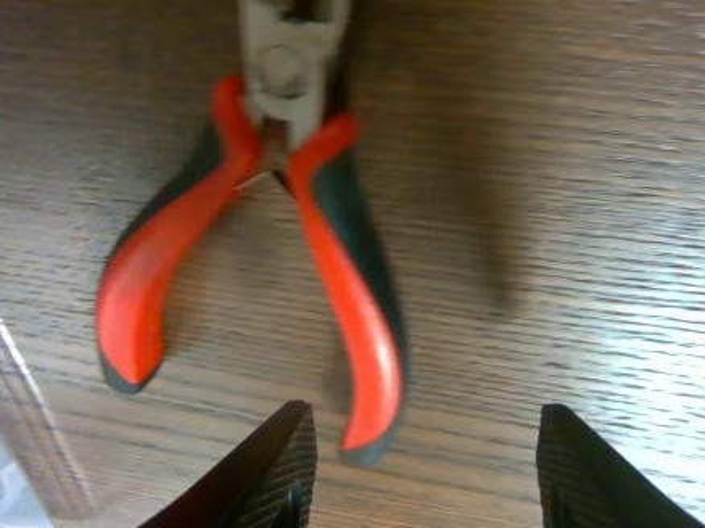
- How far do the arm's fingertips sit from the pliers?
a: 3.6cm b: 2.1cm c: 6.3cm d: 1.2cm
- c
